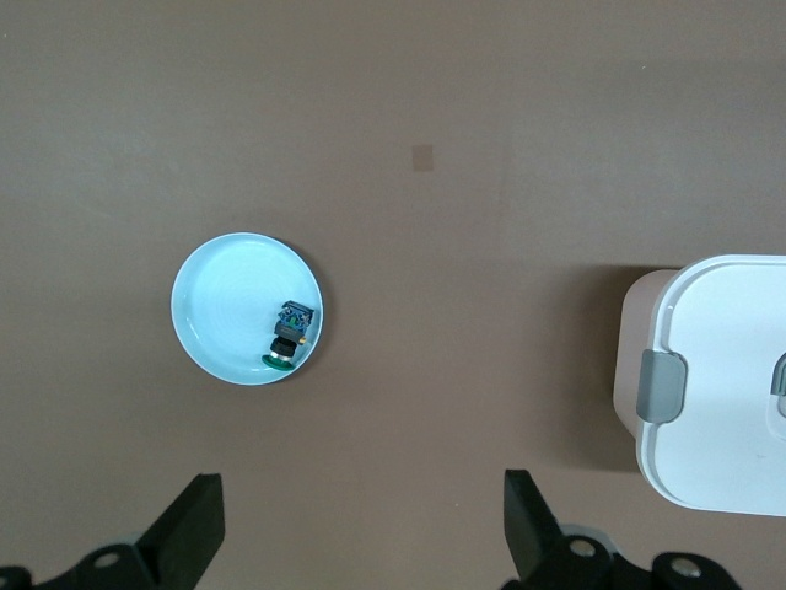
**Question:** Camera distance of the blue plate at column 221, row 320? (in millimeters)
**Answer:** About 590 millimeters

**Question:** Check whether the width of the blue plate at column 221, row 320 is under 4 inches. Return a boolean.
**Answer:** False

